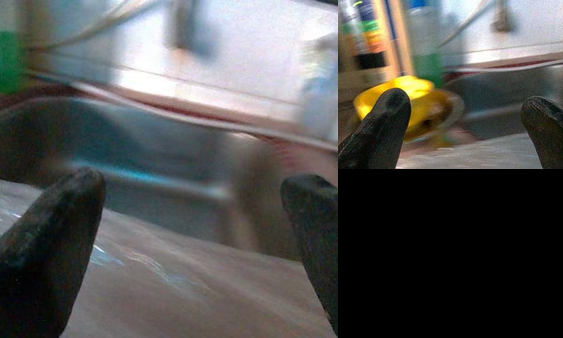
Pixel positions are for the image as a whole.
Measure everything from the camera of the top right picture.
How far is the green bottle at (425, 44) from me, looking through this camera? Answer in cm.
Around 38.1 cm.

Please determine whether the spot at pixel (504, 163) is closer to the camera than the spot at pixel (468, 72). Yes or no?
Yes.

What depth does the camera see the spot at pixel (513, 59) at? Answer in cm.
Around 61.5 cm.

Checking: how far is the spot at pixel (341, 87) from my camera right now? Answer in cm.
Around 34.4 cm.

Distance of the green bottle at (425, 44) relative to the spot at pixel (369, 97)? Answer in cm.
Around 16.1 cm.

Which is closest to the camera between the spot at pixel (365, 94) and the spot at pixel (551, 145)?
The spot at pixel (551, 145).

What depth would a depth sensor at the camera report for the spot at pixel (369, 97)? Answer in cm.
Around 28.1 cm.

